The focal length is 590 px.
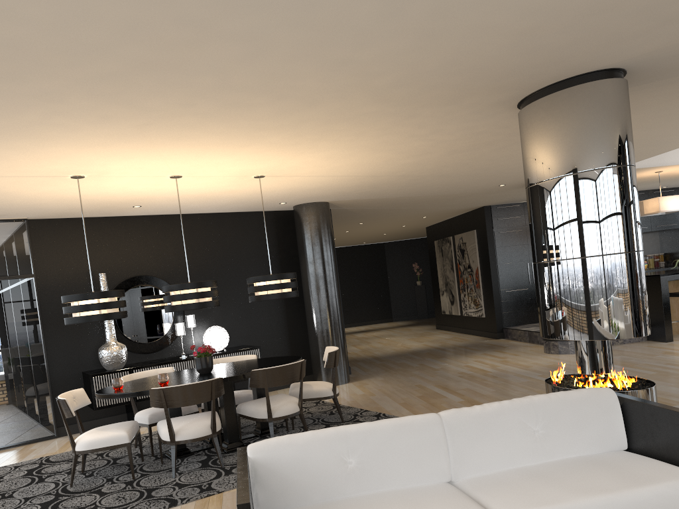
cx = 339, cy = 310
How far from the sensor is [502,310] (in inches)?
472

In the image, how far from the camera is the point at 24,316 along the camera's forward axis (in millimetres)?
7156

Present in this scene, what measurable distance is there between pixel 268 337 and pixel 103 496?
14.4 feet

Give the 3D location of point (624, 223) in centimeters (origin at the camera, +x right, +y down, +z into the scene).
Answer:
(195, -60, 401)

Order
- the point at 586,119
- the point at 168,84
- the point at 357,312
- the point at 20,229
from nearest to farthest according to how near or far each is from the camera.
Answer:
the point at 168,84, the point at 586,119, the point at 20,229, the point at 357,312

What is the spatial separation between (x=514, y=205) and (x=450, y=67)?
8895 millimetres

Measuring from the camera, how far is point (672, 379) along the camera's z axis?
21.6 feet

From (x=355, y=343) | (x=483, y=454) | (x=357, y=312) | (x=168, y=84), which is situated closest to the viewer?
(x=483, y=454)

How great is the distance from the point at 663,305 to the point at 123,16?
899cm

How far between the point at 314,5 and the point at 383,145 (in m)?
2.92

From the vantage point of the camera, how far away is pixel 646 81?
438 centimetres

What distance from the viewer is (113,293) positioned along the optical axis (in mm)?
5200

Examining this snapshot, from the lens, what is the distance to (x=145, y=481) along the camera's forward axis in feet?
16.4

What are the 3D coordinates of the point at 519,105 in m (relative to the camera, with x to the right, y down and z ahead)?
(1.41, -1.61, 4.59)

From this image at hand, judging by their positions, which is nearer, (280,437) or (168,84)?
(280,437)

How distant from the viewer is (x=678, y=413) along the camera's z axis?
2.65 m

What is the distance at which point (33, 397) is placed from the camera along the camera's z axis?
7.19 meters

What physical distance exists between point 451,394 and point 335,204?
3.62 m

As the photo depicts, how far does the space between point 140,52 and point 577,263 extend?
311 centimetres

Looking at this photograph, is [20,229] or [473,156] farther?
[20,229]

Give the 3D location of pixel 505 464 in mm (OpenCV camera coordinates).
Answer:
(824, 763, 2903)

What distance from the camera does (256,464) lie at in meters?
2.72

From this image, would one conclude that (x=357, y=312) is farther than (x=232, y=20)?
Yes
